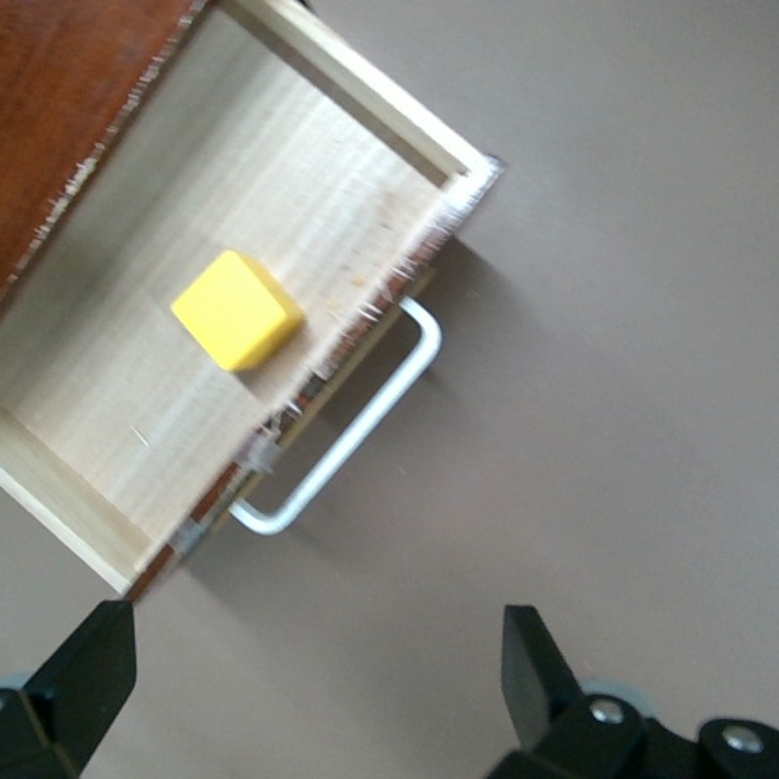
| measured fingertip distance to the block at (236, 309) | 22.0 cm. |
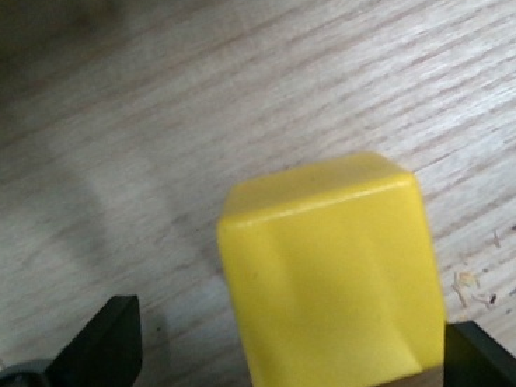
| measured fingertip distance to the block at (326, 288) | 4.1 cm. |
